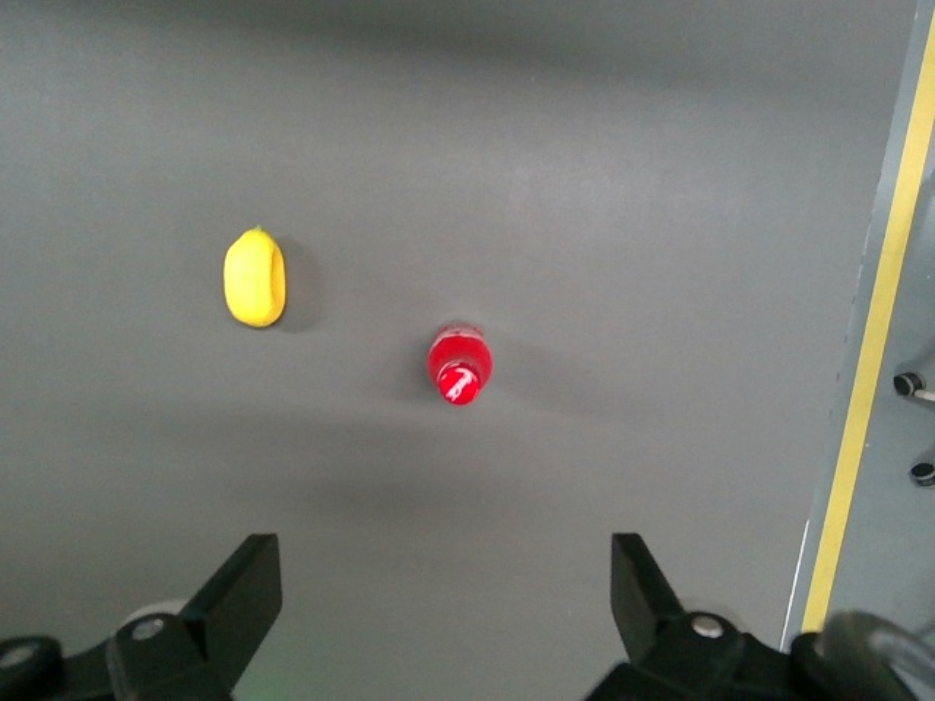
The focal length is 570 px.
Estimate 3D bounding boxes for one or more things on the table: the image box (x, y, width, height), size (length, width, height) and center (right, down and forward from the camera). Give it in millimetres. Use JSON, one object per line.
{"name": "red bottle", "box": [427, 324, 67, 82], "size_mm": [47, 42, 185], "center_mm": [-6, 0, 461]}

